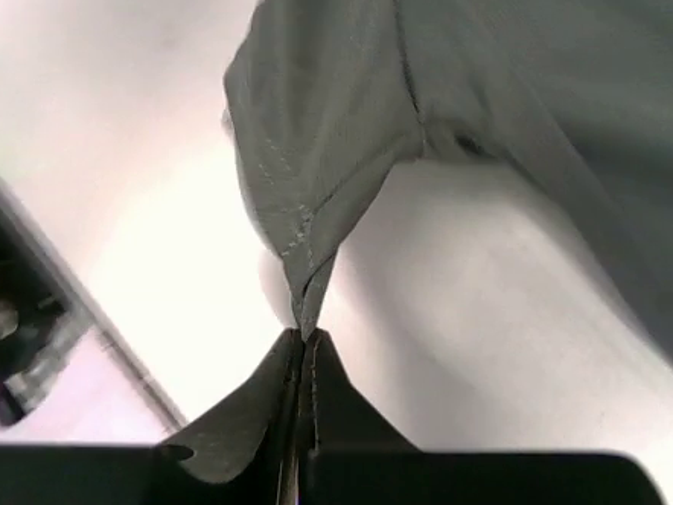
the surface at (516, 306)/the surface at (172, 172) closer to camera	The surface at (516, 306).
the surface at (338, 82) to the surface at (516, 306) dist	10.3 cm.
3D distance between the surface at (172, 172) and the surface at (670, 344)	20.9 cm.
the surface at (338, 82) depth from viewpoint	22.0 cm.
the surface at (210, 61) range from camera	25.3 cm.
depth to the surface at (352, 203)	22.2 cm.
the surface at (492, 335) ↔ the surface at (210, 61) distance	16.0 cm.
